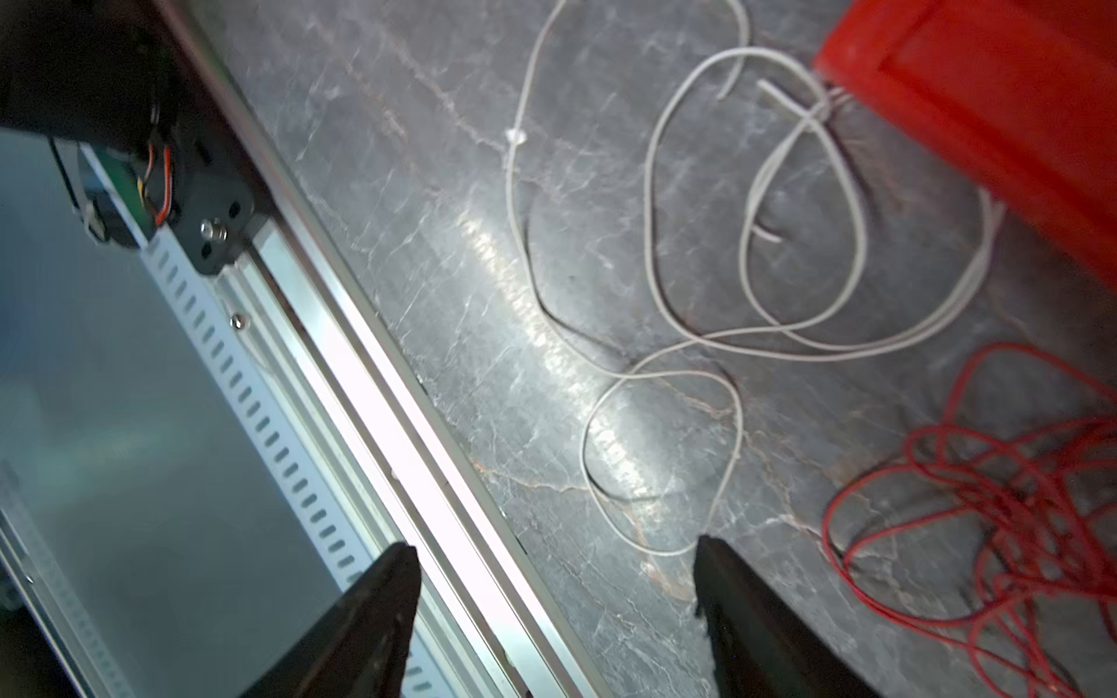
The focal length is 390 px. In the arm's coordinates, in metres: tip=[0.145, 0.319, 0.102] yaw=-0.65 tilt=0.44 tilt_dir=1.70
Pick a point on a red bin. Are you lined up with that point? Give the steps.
Red bin: pixel (998, 120)
Going straight down, the gripper lands at: (616, 428)
Offset right in the picture ≈ 0.099 m
Offset up in the picture ≈ 0.101 m
Picture right, in the arm's axes = (cos(yaw), sin(yaw)) = (cos(-0.65), sin(-0.65)) = (0.796, -0.605)
Picture up, in the arm's axes = (-sin(yaw), cos(yaw)) = (0.605, 0.796)
Move = offset right × picture right + offset up × picture up = 0.099 × (0.796, -0.605) + 0.101 × (0.605, 0.796) = (0.140, 0.021) m
Goal = tip + move = (0.145, 0.319) + (0.140, 0.021) = (0.285, 0.340) m
Length of the move = √(0.140² + 0.021²) = 0.142 m
Lined up (within 0.02 m)? 0.142 ≥ 0.02, so no
